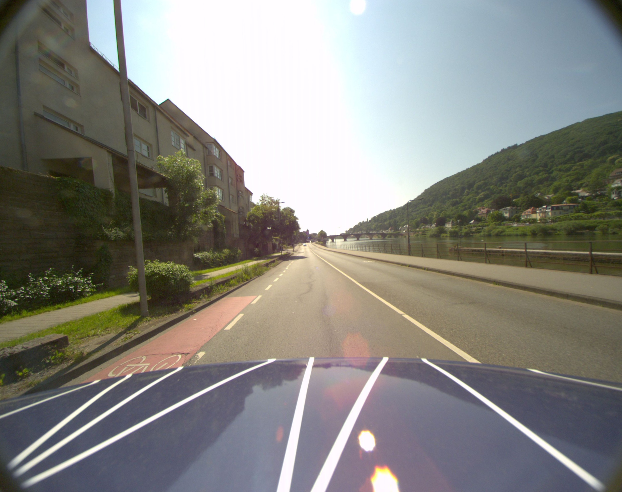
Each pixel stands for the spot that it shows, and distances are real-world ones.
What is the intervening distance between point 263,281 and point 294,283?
2403 millimetres

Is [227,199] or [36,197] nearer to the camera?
[36,197]

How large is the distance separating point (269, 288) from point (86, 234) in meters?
7.00

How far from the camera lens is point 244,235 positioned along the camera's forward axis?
29553mm

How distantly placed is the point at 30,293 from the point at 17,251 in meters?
1.85

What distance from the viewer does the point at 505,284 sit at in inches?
291

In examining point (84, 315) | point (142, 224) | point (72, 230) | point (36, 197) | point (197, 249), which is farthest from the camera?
point (197, 249)

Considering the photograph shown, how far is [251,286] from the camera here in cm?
1010

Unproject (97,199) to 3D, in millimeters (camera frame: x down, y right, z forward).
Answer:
(-1896, -8416, 8570)

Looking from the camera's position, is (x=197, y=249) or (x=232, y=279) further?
(x=197, y=249)

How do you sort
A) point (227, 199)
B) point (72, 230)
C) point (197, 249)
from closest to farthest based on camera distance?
point (72, 230) → point (197, 249) → point (227, 199)

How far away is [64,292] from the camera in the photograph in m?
5.91

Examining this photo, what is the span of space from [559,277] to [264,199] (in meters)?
40.3

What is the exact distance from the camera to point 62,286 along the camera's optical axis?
6027mm

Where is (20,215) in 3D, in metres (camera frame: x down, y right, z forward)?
(-0.96, -8.43, 6.32)

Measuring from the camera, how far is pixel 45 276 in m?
5.93

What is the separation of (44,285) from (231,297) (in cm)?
471

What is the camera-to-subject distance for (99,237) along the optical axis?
7.92 metres

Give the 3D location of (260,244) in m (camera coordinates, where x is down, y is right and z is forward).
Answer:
(-0.69, -9.67, 41.28)

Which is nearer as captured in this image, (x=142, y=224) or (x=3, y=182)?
(x=3, y=182)

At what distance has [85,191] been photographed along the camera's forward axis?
26.4 ft

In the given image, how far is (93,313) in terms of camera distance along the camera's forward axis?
552 centimetres

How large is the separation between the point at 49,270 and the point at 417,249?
2003cm
